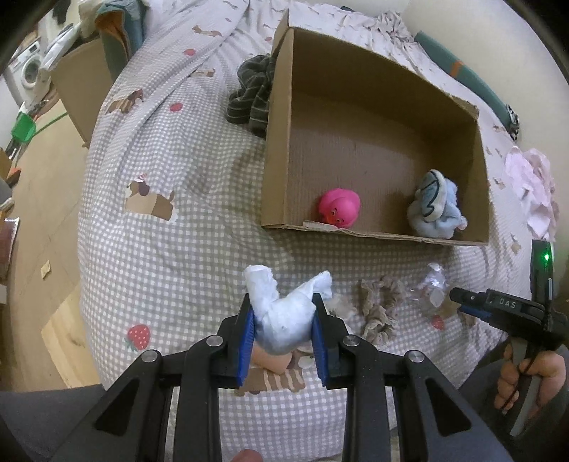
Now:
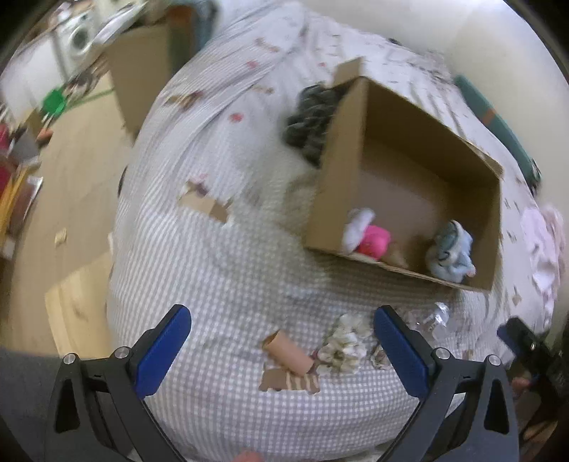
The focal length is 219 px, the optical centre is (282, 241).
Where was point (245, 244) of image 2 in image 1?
[192, 236]
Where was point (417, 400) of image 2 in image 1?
hidden
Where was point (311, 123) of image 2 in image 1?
[252, 94]
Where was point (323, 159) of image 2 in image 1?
[267, 128]
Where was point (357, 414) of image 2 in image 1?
hidden
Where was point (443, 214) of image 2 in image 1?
[420, 166]
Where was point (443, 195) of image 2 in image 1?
[417, 146]
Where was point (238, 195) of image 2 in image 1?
[180, 185]
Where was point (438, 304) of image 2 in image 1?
[431, 265]
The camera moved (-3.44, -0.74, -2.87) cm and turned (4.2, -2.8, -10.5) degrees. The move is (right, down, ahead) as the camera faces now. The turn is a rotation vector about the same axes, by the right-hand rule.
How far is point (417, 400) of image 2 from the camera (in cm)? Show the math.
Match in image 1: hidden, so can't triangulate
Depth by eye ≈ 19.0 cm
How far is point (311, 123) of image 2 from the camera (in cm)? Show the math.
Match in image 1: (252, 94)
Lens distortion: too large to triangulate
Depth by eye ≈ 27.6 cm
